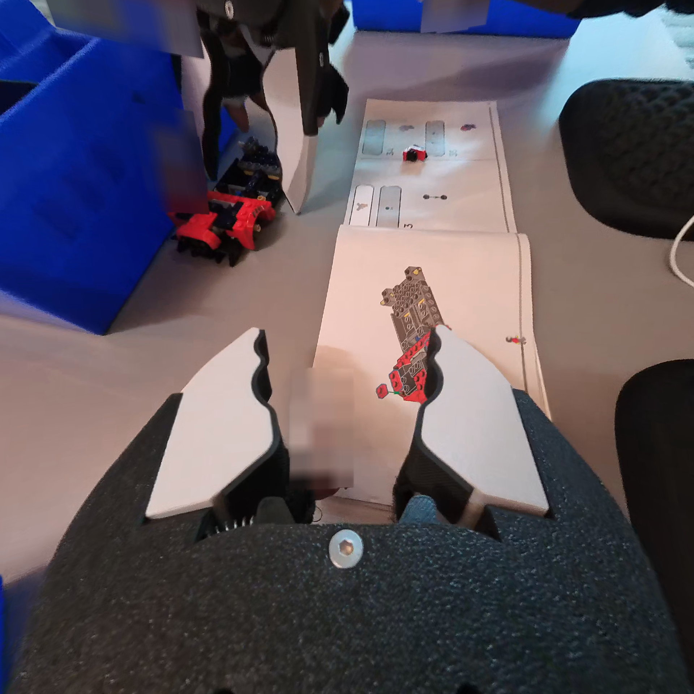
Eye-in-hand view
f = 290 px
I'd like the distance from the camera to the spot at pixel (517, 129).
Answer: Roughly 26.6 centimeters.
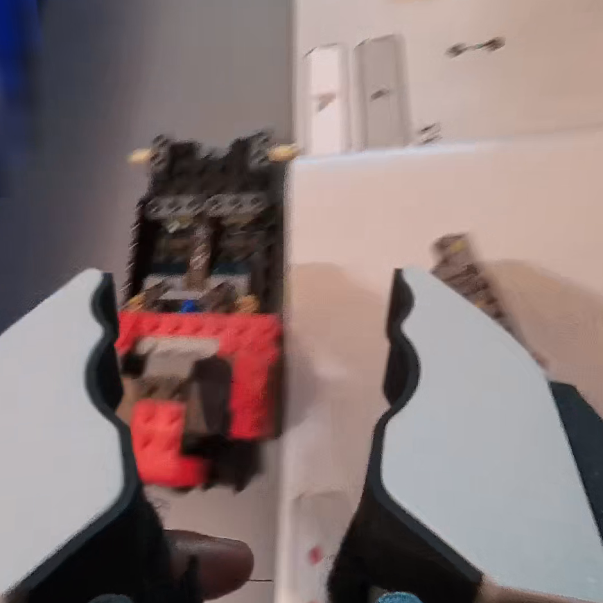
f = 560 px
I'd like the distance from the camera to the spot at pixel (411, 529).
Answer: Roughly 6.9 centimeters.
